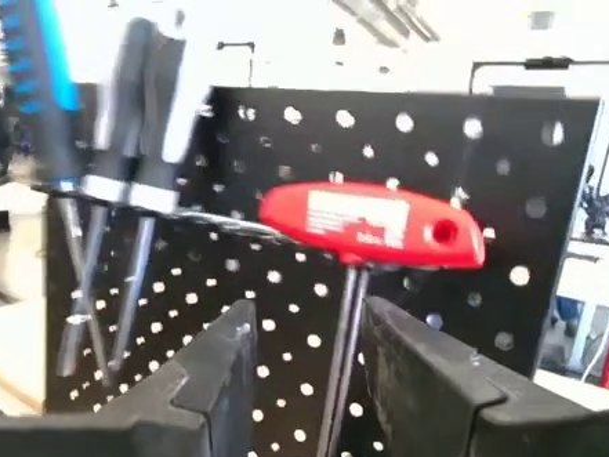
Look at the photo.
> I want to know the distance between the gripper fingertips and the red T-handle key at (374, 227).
~5.1 centimeters.
